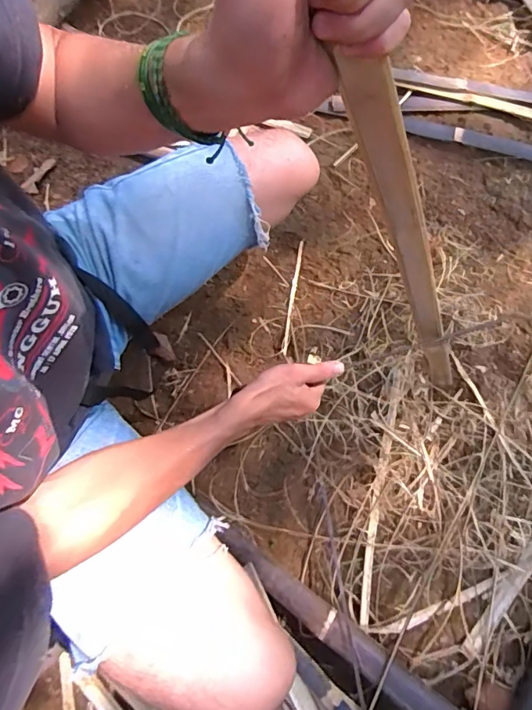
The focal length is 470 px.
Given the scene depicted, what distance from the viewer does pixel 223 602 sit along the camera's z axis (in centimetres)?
53.9

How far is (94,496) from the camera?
465mm

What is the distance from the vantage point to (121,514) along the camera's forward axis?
1.521 feet

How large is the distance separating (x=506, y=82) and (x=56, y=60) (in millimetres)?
965

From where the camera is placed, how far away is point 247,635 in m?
0.527

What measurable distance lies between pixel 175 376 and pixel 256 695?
0.474 meters

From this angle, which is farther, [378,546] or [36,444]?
[378,546]

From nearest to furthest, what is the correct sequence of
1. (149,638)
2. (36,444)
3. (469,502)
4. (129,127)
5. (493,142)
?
(129,127) → (36,444) → (149,638) → (469,502) → (493,142)

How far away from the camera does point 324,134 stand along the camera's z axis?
3.059 ft

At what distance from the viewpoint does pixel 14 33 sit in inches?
12.21

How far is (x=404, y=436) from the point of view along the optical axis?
0.801 m

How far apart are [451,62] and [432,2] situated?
17.9 cm

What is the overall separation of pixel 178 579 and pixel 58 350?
27.0cm

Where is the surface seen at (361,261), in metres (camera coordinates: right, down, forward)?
(0.190, -0.186, 0.873)

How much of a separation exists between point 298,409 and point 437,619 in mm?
454

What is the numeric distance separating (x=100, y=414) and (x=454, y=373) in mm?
572

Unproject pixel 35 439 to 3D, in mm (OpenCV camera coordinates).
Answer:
(-171, 59, 400)

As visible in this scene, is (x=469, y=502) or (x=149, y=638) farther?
(x=469, y=502)

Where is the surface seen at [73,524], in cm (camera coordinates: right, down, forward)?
(-15.4, 13.5, 44.2)

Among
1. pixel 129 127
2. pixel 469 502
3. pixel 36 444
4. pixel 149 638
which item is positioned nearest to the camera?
pixel 129 127

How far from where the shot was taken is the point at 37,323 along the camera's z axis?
42.5 centimetres

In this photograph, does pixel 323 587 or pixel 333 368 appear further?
pixel 323 587

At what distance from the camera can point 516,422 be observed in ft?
2.577
